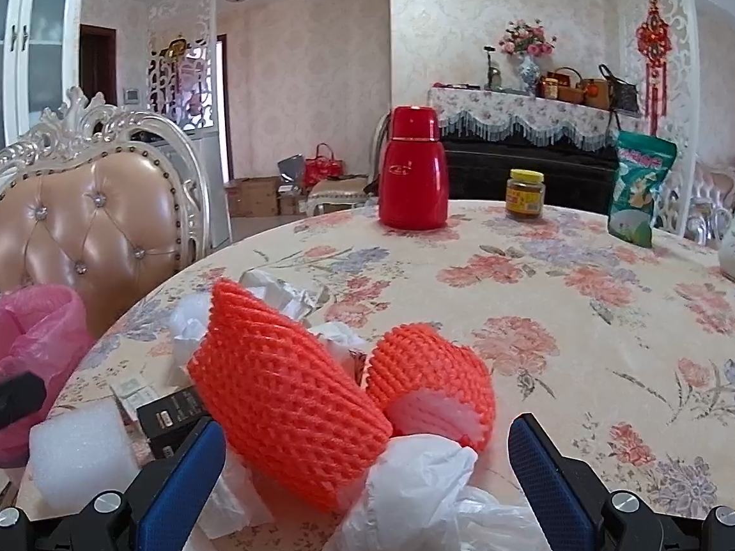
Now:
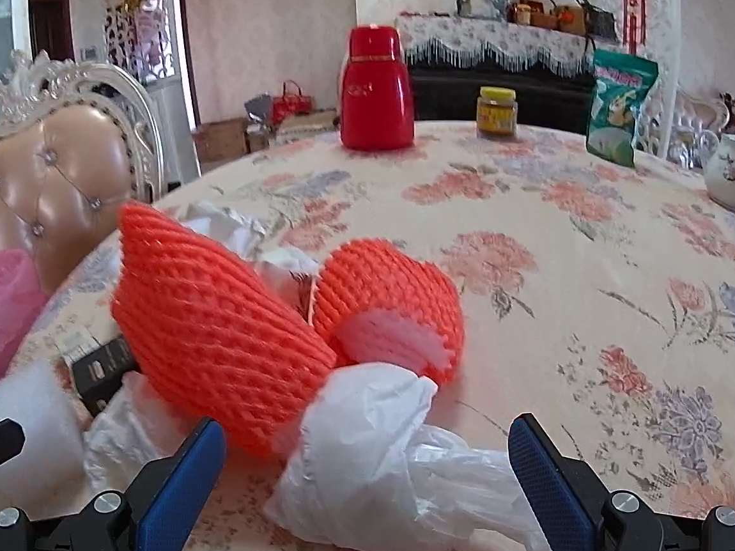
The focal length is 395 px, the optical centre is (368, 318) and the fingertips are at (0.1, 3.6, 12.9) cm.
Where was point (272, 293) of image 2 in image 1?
[342, 371]
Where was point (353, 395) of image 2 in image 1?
[412, 460]
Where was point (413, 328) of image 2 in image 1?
[455, 406]
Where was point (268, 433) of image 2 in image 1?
[336, 487]
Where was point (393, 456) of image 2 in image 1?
[444, 507]
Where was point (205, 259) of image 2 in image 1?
[292, 339]
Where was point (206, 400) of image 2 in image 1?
[284, 456]
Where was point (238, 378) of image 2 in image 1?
[314, 440]
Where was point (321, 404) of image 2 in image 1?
[384, 465]
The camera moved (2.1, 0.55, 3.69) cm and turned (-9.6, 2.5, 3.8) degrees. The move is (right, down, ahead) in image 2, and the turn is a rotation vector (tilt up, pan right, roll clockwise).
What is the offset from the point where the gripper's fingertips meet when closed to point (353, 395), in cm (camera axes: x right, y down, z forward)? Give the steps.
In image 1: (412, 460)
Lens distortion: small
Without the rotation = (412, 460) rotated by (9.6, -2.5, -3.8) degrees = (400, 386)
Disparity in x = 400 - 353 = 47 px
Pixels from centre = 400 - 368 = 32 px
Depth = (focal length * move right - pixels from centre * move ahead) / disparity = (395 * 2.1 - 32 * 3.69) / 47 = (829.5 - 118.08) / 47 = 711.42 / 47 = 15.1 cm
Right of the camera = (x - centre x) * depth / focal length = (353 - 368) * 15.1 / 395 = -0.6 cm
Down from the camera = (y - centre y) * depth / focal length = (395 - 318) * 15.1 / 395 = 2.9 cm
From the fingertips = (right, down, depth) - fingertips = (-0.6, 2.9, 15.1) - (0.1, 3.6, 12.9) = (-0.7, -0.7, 2.2) cm
Between the fingers? no
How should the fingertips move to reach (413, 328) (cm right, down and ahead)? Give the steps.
In image 1: (455, 406)
Lens distortion: too large to triangulate
Estimated depth ≈ 20.5 cm
Right of the camera = (x - centre x) * depth / focal length = (413 - 368) * 20.5 / 395 = 2.3 cm
Down from the camera = (y - centre y) * depth / focal length = (328 - 318) * 20.5 / 395 = 0.5 cm
From the fingertips = (right, down, depth) - fingertips = (2.3, 0.5, 20.5) - (0.1, 3.6, 12.9) = (2.2, -3.1, 7.6) cm
Between the fingers? no
